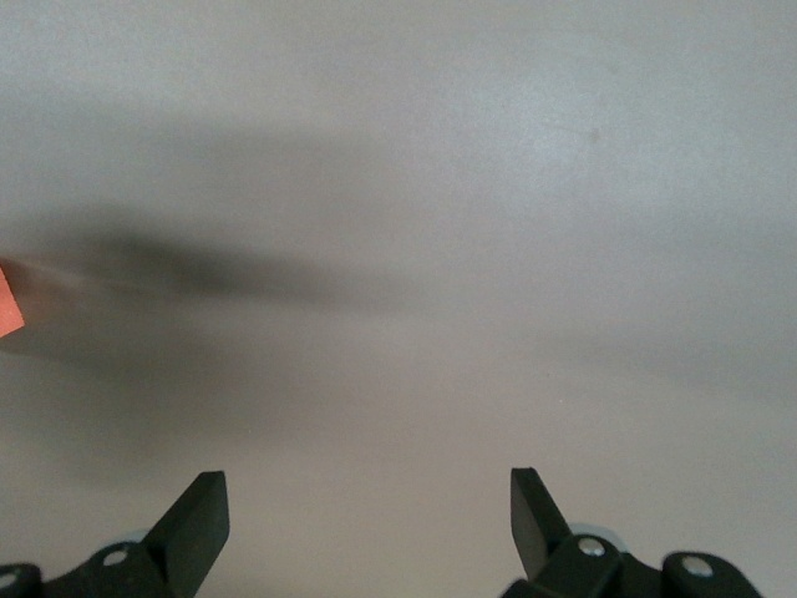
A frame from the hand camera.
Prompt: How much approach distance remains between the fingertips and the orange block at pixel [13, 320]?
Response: 22.5 centimeters

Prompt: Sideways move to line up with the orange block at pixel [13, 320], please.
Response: Left: 29.8 centimeters

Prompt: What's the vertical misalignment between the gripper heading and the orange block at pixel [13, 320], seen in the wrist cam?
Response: Up: 1.8 centimeters

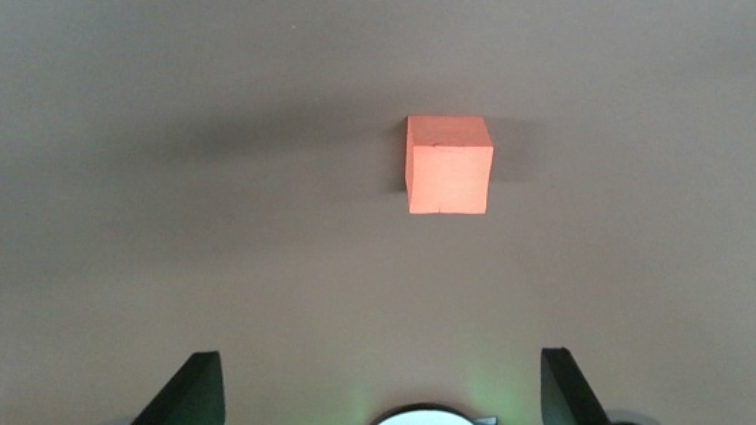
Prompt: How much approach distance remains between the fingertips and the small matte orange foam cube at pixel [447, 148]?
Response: 24.4 centimeters

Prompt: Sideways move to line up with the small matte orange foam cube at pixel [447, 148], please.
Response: Right: 3.5 centimeters

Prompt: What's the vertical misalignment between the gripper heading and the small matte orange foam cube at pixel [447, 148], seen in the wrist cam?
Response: Up: 4.1 centimeters

